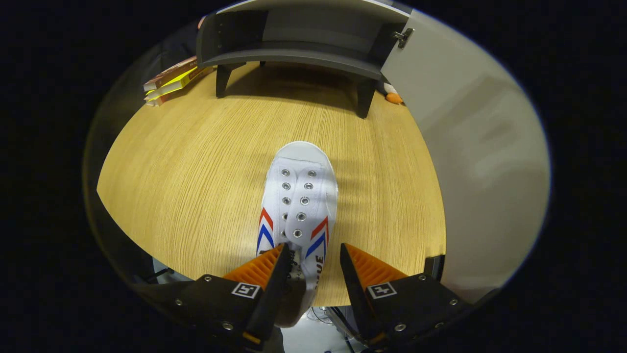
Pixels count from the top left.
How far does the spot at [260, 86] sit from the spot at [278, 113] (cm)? 12.6 centimetres
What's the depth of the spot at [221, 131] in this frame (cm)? 21.9 centimetres
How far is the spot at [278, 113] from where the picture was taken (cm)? 24.9 centimetres
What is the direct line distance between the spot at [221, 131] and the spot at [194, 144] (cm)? 5.5 centimetres
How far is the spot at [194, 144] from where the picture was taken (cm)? 20.4 centimetres
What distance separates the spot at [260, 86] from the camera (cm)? 27.8 centimetres
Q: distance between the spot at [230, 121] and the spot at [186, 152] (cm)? 9.8 centimetres
